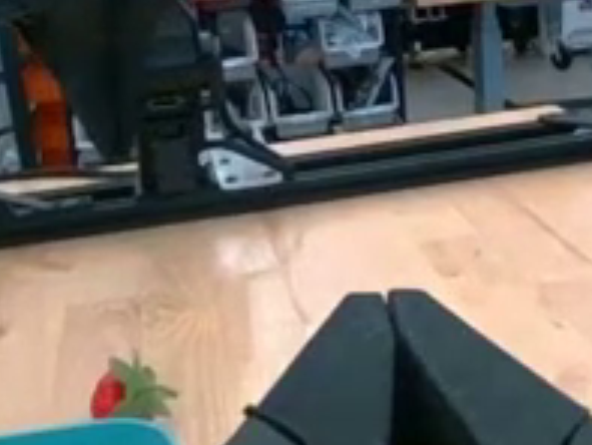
From the camera's point of view, how much farther is the surface at (446,208) than the surface at (398,266)? 10.1 cm
I'd like to know which is nearer the camera: the surface at (28,82) or the surface at (365,236). the surface at (365,236)
How much distance separates the camera from the surface at (208,97)? 74.3 cm
Could you estimate how far the surface at (311,121) is from the camera? 247.7 cm
how about the surface at (338,145), is it farther than 180 cm from the camera
Answer yes or no. no
